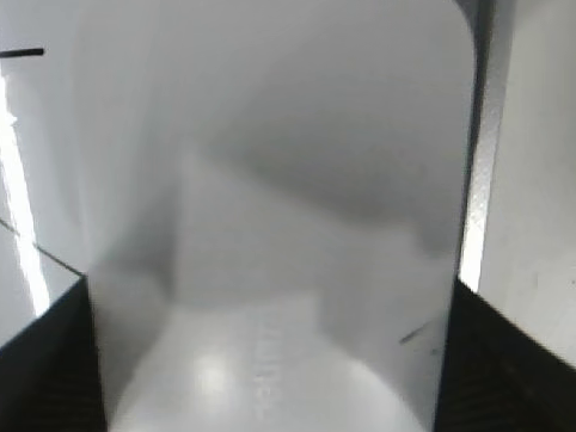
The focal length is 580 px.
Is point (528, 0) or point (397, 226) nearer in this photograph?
point (397, 226)

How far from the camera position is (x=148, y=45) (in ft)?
0.278

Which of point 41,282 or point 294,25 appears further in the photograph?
point 41,282

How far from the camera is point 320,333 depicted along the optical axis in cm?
10.3

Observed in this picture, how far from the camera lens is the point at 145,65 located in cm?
8.6

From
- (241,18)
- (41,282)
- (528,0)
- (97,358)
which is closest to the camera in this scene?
(241,18)

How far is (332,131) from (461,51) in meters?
0.022

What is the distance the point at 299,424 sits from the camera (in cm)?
11.0

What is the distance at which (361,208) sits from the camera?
0.094 metres

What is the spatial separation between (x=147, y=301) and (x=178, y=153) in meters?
0.027

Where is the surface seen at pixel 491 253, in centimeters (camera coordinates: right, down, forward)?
(5.8, 1.1, 17.0)

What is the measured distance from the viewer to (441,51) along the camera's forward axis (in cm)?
8.6

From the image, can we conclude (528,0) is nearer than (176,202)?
No

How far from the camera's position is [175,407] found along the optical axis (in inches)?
4.30

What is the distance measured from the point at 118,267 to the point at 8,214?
0.102m

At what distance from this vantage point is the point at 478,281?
174 mm

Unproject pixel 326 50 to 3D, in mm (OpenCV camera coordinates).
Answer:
(6, -24, 86)

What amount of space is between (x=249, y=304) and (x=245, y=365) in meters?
0.012

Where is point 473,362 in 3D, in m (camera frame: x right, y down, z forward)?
(0.029, 0.023, 0.094)

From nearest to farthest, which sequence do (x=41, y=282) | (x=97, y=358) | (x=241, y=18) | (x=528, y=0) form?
(x=241, y=18) < (x=97, y=358) < (x=528, y=0) < (x=41, y=282)

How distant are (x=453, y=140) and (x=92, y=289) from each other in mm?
65

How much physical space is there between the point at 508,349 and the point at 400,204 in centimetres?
2.6

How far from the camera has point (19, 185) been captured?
0.176 metres
